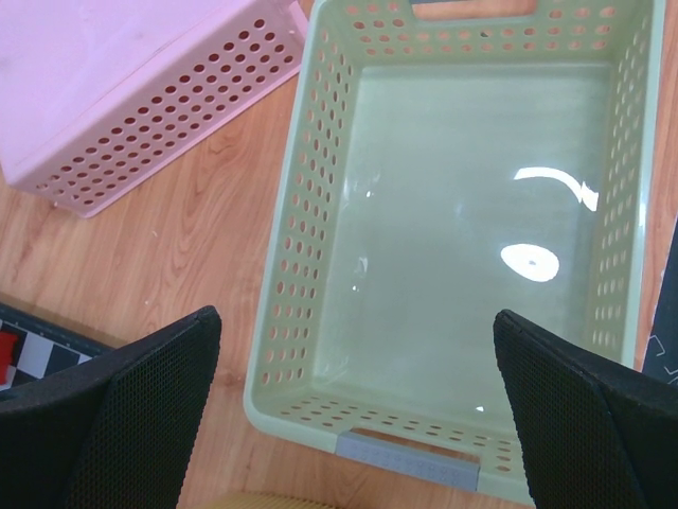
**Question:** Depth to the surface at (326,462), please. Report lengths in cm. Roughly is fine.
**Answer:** 34 centimeters.

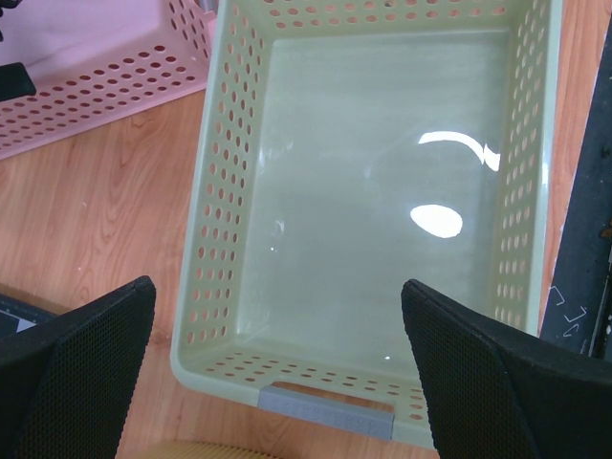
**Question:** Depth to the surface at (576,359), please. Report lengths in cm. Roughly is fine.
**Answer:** 8 centimeters.

